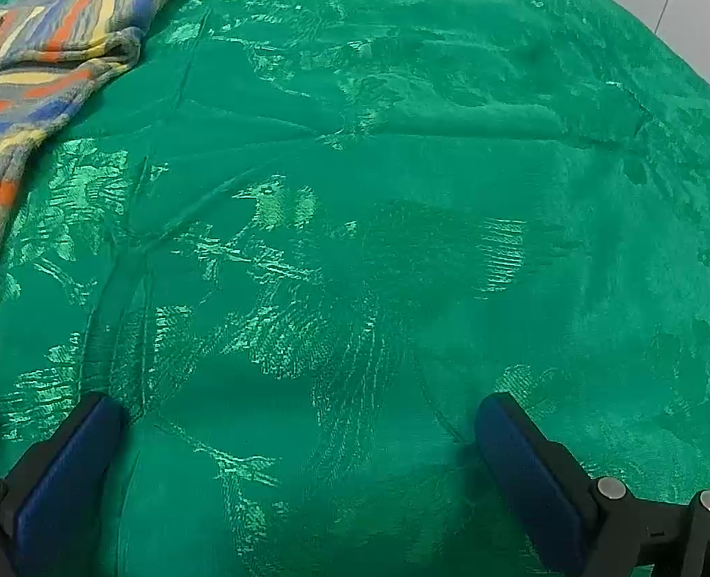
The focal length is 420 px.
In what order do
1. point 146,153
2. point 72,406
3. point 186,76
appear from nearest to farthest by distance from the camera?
point 72,406
point 146,153
point 186,76

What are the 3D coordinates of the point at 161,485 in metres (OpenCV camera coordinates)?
(-0.043, 0.047, 0.084)

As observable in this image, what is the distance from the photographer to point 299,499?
0.288 feet

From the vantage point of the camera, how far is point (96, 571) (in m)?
0.07

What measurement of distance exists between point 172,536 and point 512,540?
81mm

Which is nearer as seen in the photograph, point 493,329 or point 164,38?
point 493,329

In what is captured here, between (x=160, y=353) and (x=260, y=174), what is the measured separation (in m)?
0.07

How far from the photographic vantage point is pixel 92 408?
8.2cm

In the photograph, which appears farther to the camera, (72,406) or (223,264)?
(223,264)

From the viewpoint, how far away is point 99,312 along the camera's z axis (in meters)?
0.10

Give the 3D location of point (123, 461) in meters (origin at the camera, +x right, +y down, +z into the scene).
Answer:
(-0.055, 0.043, 0.085)

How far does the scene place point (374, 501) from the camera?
3.53 inches

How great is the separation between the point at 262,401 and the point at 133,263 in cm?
5.6

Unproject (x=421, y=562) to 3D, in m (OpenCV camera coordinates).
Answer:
(0.018, 0.063, 0.083)

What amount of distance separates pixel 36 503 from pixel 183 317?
0.206ft

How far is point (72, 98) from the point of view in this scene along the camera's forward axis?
5.73 inches

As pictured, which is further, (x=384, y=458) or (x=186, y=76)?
(x=186, y=76)

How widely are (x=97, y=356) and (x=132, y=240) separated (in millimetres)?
39

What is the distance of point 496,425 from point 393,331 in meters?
0.04

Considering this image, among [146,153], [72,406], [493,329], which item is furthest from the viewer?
[146,153]

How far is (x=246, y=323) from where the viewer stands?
0.355 feet

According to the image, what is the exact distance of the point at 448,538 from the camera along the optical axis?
86 mm

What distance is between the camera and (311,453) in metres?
0.09
